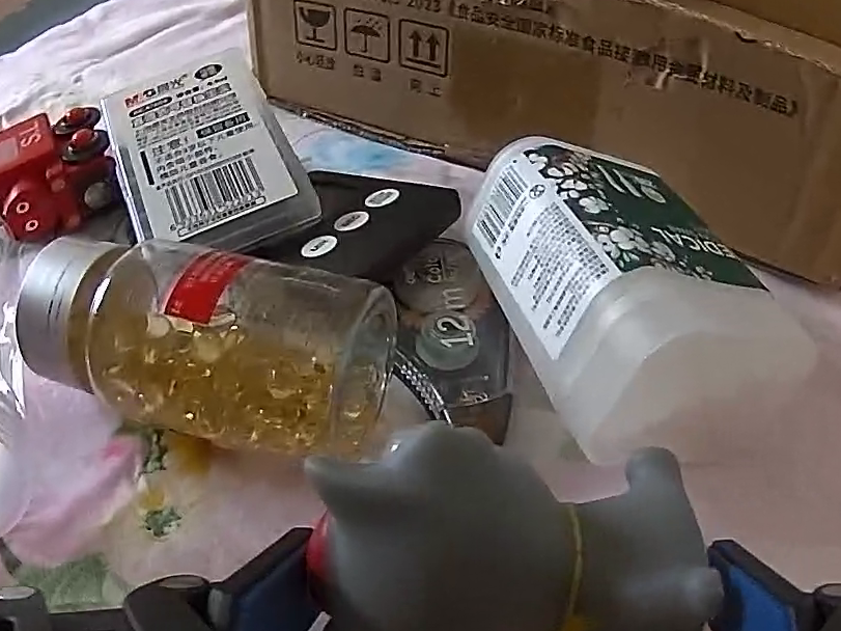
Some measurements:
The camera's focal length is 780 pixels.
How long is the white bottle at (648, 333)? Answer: 10 cm.
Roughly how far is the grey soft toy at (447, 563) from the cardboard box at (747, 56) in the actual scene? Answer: Looks like 17 cm.
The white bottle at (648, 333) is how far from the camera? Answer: It's roughly 16 cm from the lens.
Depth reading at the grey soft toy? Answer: The grey soft toy sits about 11 cm away.
